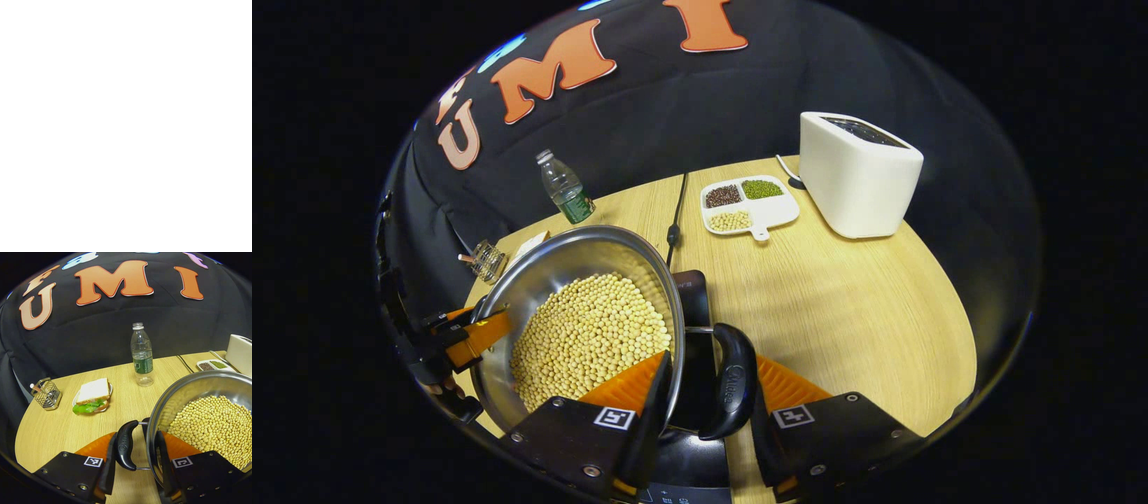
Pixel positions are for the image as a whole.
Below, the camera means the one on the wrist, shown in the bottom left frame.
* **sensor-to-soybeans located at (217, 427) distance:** 137 millimetres
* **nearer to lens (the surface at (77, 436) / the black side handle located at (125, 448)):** The black side handle located at (125, 448)
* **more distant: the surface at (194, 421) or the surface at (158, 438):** The surface at (194, 421)
